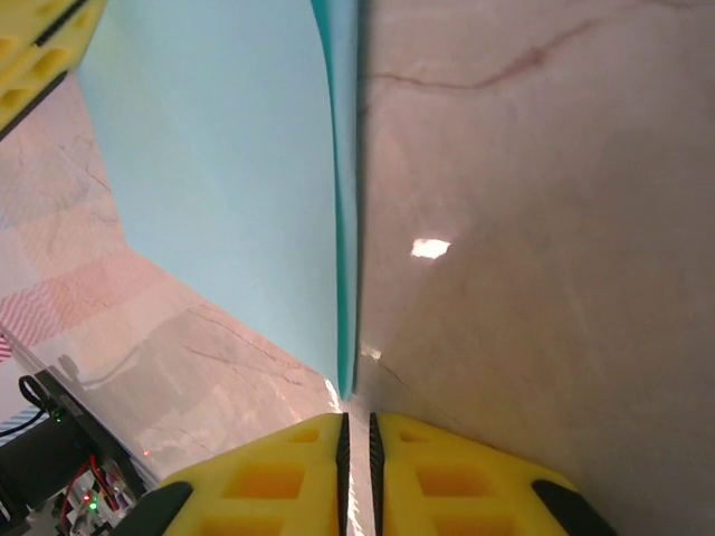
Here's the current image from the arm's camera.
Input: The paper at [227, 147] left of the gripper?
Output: Yes
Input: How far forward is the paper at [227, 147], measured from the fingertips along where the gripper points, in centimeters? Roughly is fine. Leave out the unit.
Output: 2
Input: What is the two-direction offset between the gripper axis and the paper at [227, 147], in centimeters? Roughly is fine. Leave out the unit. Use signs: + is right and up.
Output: (-3, 6)
